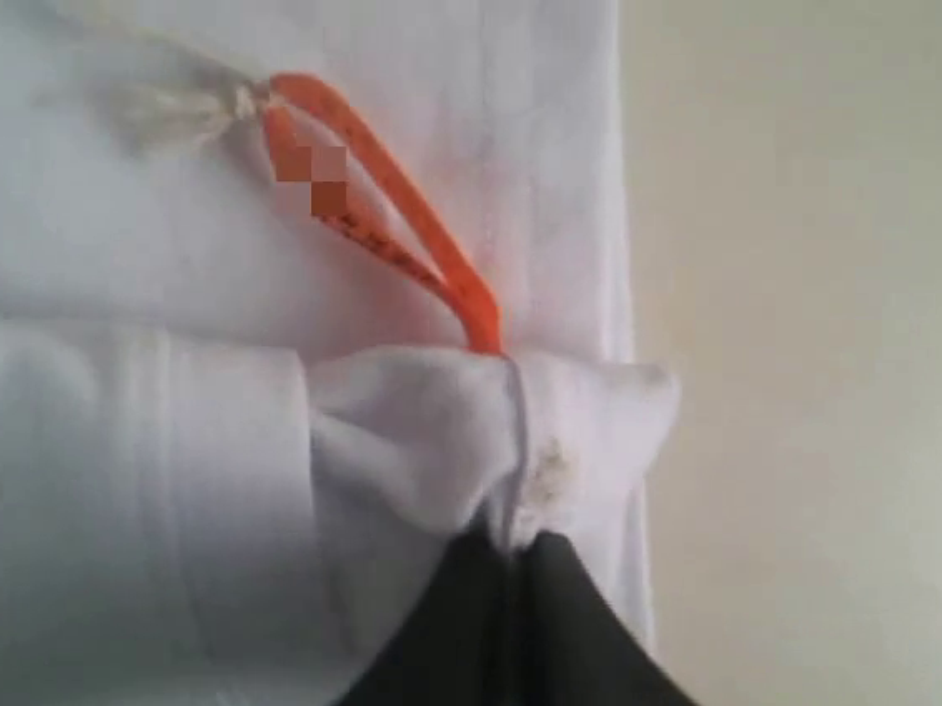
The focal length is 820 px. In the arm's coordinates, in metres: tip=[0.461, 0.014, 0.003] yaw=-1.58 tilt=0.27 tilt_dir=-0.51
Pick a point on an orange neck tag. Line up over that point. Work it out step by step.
Orange neck tag: at (395, 207)
Going straight down, the gripper lands at: (487, 542)
Offset right in the picture ~ -0.016 m
Offset up in the picture ~ 0.056 m
Picture right, in the arm's axes = (cos(yaw), sin(yaw)) = (cos(-1.58), sin(-1.58)) = (-0.009, -1.000)
Picture up, in the arm's axes = (-sin(yaw), cos(yaw)) = (1.000, -0.009)
Move = offset right * picture right + offset up * picture up = -0.016 * (-0.009, -1.000) + 0.056 * (1.000, -0.009) = (0.056, 0.015) m
Goal = tip + move = (0.461, 0.014) + (0.056, 0.015) = (0.517, 0.029) m
Length of the move = sqrt(0.056**2 + 0.015**2) = 0.058 m
Lined up before the move (within 0.02 m)? 0.058 >= 0.02, so no
